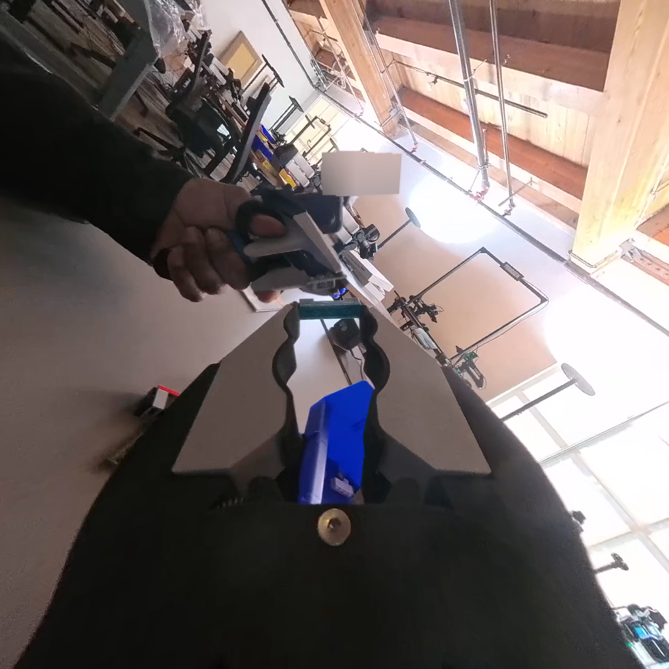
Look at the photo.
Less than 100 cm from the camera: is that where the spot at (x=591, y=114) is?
no
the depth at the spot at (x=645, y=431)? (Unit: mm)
2757 mm
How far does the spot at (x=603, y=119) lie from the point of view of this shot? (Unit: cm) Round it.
193 cm
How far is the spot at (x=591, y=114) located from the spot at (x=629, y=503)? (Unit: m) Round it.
3.54 m
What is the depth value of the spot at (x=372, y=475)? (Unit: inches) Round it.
13 in
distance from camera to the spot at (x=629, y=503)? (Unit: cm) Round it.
267 cm
